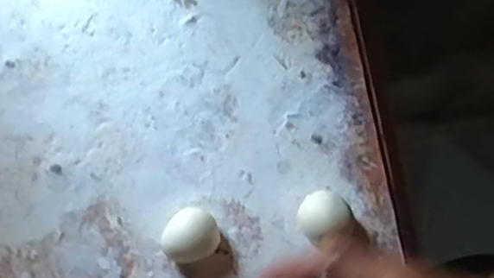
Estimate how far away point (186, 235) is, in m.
0.388
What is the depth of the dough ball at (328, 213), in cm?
40.4
